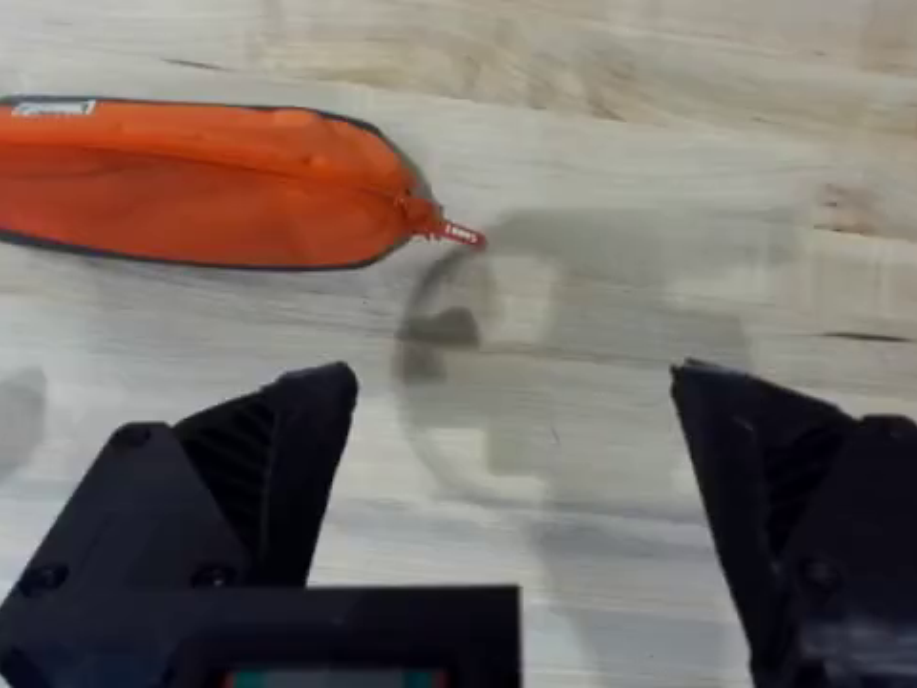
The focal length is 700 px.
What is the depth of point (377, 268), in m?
0.390
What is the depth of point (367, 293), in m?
0.391
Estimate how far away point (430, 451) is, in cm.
39.9
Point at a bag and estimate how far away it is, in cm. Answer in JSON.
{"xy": [184, 182], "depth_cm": 31.0}
